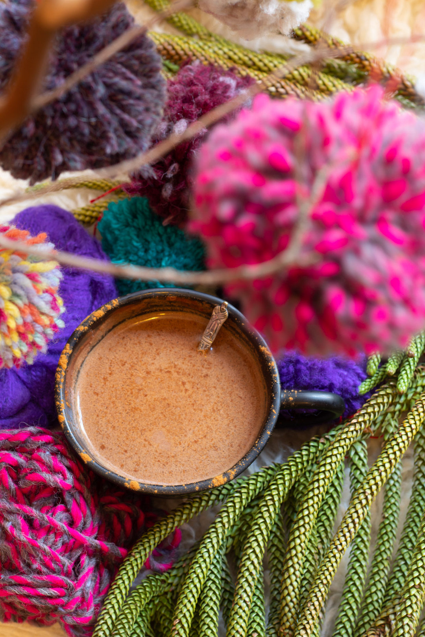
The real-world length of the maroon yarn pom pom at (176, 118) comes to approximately 2.5 inches.
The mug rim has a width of 3.5 inches.
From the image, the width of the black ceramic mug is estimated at 3.6 inches.
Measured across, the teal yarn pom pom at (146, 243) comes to 2.0 inches.
